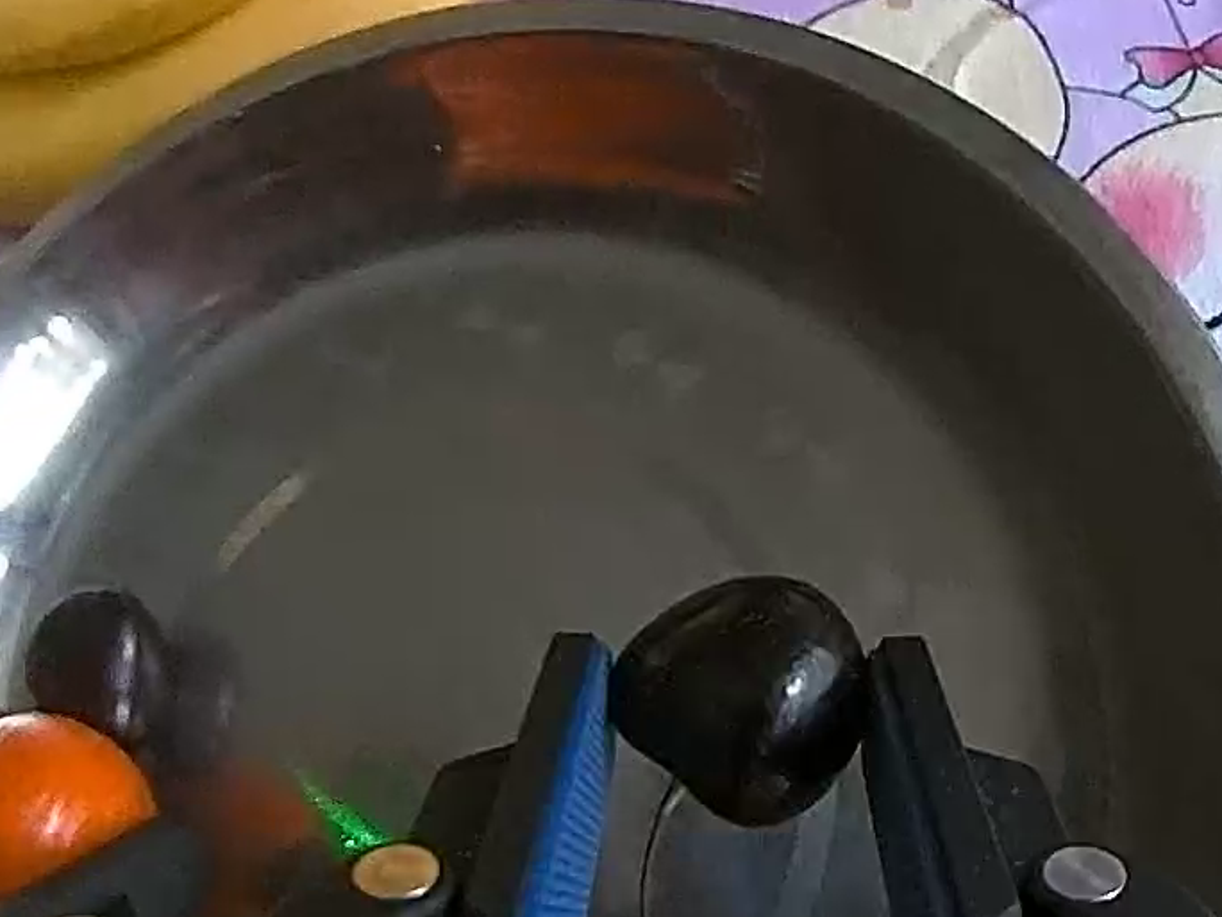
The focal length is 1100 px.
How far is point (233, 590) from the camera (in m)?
0.17
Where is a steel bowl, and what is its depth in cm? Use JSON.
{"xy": [490, 331], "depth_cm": 18.9}
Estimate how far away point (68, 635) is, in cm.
15.3
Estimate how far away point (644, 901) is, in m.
0.14
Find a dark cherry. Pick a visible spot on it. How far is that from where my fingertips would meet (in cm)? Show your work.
Where the fingertips would meet: at (733, 676), depth ≈ 12.9 cm
Dark cherry: at (738, 685), depth ≈ 11.7 cm
Ahead = object depth − fingertip depth = 11.7 − 12.9 = -1.2 cm
Right of the fingertips ≈ 0.0 cm
Down from the fingertips ≈ -0.2 cm
Total distance = √(ahead² + right² + down²) = √((-1.2)² + 0.0² + (-0.2)²) = 1.2 cm
